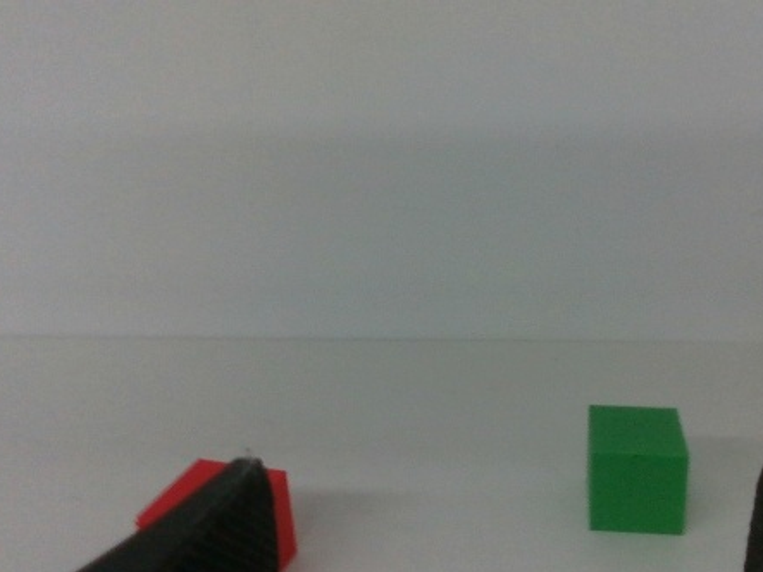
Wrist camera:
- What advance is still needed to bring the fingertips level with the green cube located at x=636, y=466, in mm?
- Approximately 252 mm.
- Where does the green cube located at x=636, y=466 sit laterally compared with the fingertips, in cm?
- Approximately 7.7 cm to the right.
